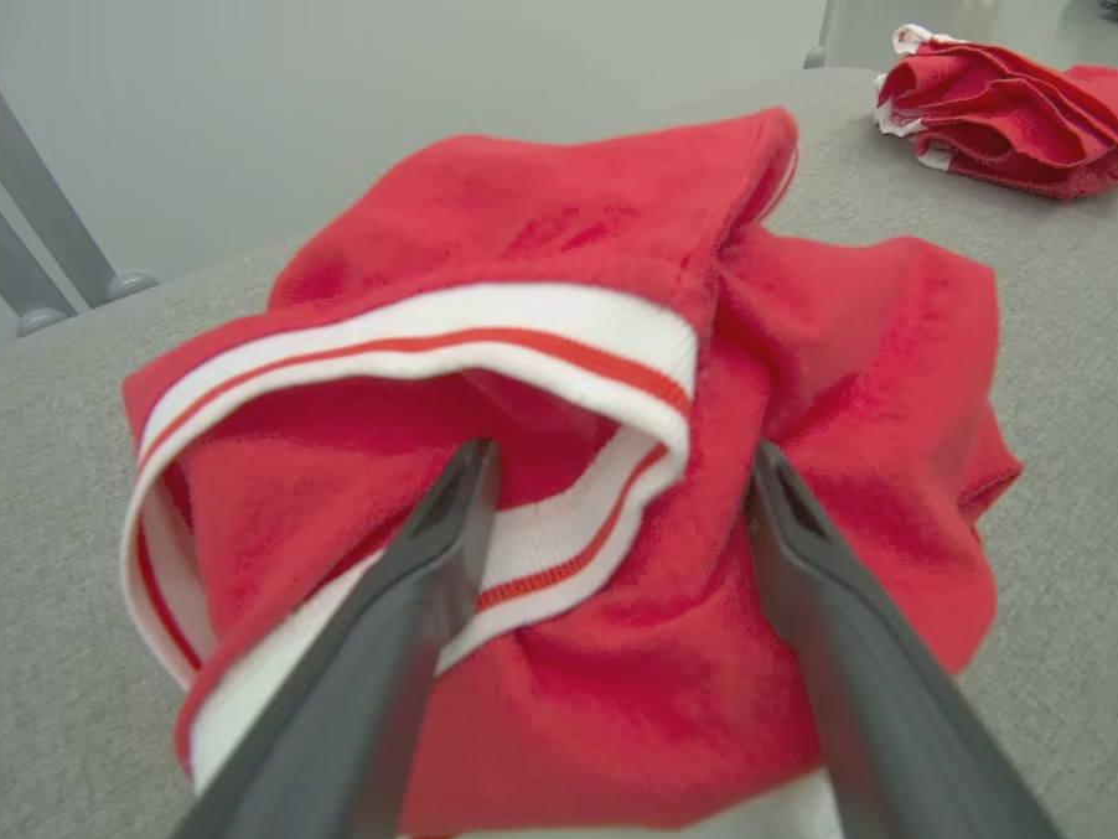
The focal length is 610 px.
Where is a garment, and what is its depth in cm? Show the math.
Pixel: (1023, 125)
Opposite edges: (1008, 185), (1035, 62)
Apparent span = sqrt((1035 - 1008)**2 + (185 - 62)**2) = 126 px
Real span ~ 6.3 cm
Distance = focal length * real span / apparent span = 610 * 6.3 / 126 = 30.5 cm
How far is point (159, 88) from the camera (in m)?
0.46
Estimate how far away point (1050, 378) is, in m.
0.23
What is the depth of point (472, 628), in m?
0.09
